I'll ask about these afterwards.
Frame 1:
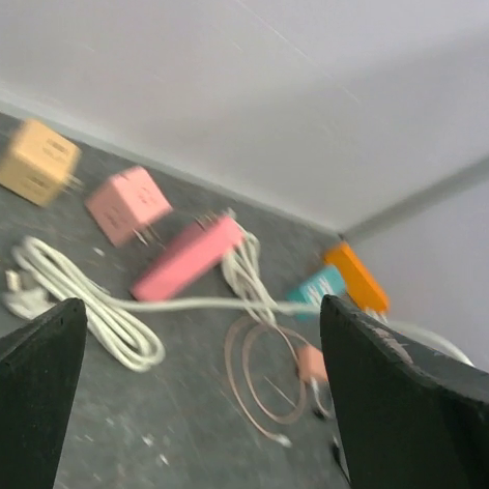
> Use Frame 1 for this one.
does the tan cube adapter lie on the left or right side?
left
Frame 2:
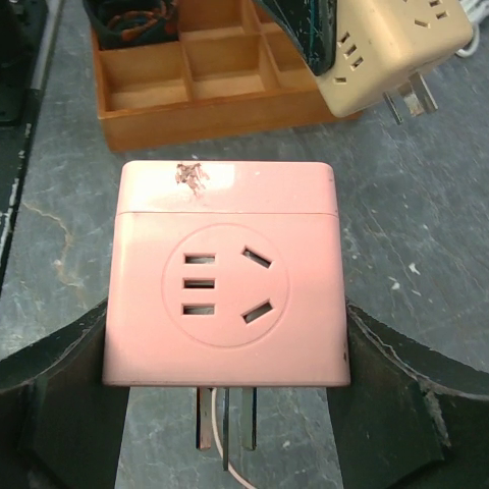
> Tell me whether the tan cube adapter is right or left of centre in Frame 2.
right
